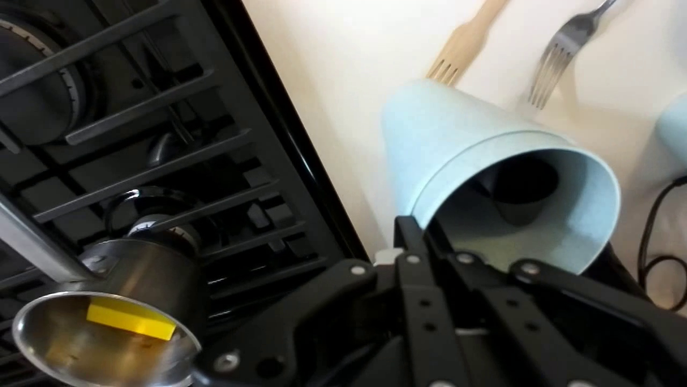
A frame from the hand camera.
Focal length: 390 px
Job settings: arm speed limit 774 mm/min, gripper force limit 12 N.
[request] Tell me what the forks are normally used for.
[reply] Eating food
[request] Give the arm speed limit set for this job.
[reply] 774 mm/min
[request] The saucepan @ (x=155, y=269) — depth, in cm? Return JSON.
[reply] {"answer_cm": 34}
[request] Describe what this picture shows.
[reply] A black gripper is in front of a light blue cup lying on its side on a pale counter, with a wooden fork and a metal fork nearby and a metal pot holding something yellow on a gas stove to the left.
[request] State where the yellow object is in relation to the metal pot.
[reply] The yellow object is inside the metal pot.
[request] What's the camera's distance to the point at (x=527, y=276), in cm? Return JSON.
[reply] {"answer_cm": 12}
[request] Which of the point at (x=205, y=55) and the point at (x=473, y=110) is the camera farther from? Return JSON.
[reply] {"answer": "point at (x=205, y=55)"}
